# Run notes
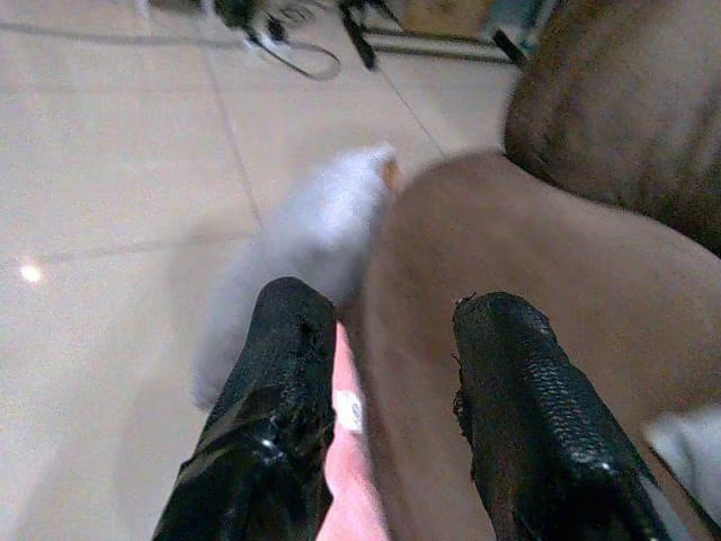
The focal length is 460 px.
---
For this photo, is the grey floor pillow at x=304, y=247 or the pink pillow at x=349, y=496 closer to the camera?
the pink pillow
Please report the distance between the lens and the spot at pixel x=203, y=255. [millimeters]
about 872 mm
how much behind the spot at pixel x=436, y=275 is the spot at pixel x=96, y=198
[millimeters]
about 491 mm
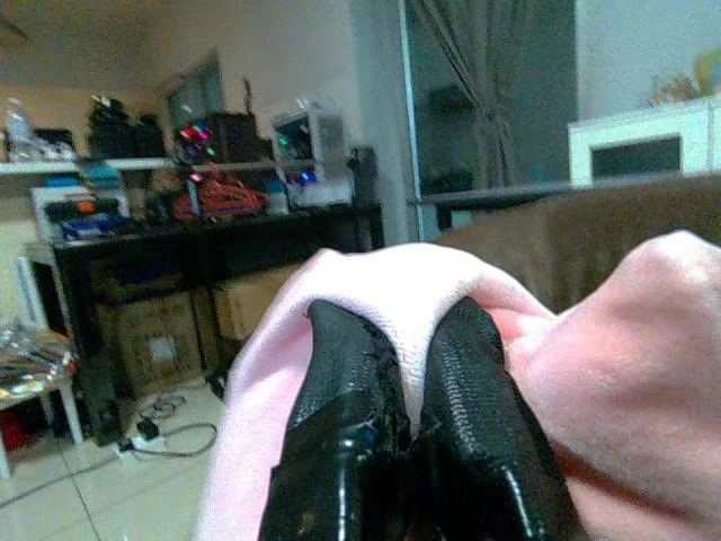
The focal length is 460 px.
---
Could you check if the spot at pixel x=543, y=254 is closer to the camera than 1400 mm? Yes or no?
yes
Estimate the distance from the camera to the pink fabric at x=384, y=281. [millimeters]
about 88 mm
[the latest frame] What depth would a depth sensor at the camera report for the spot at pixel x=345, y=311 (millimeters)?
about 84 mm
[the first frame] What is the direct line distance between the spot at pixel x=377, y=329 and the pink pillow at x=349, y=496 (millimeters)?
about 131 mm
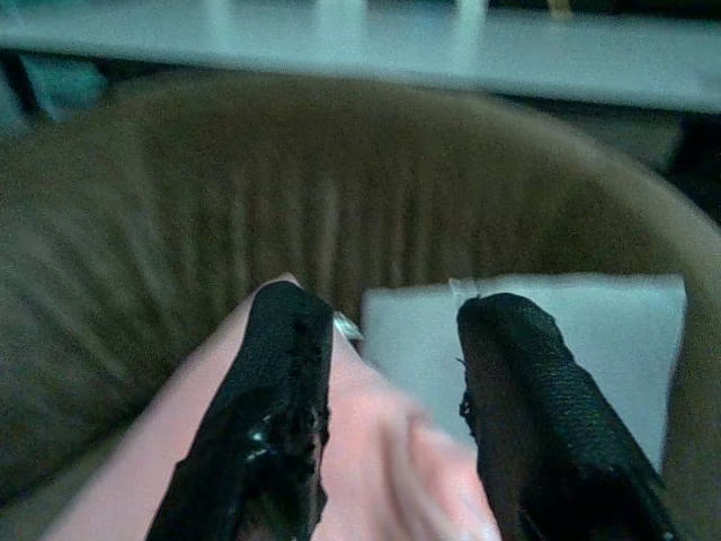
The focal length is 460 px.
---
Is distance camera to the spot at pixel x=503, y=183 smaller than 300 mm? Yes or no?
no
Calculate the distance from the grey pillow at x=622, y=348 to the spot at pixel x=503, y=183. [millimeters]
about 198 mm
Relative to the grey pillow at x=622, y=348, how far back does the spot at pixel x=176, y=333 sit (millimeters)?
about 200 mm
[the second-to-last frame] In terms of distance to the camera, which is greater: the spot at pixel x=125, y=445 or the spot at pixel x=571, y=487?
the spot at pixel x=125, y=445
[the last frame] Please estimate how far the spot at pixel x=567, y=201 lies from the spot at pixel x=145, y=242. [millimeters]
about 431 mm
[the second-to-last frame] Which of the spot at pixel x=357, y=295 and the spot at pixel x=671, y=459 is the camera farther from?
the spot at pixel x=357, y=295
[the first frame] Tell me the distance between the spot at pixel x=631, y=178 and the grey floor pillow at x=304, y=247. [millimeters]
about 409 mm
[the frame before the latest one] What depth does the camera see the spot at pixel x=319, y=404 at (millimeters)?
about 64 mm
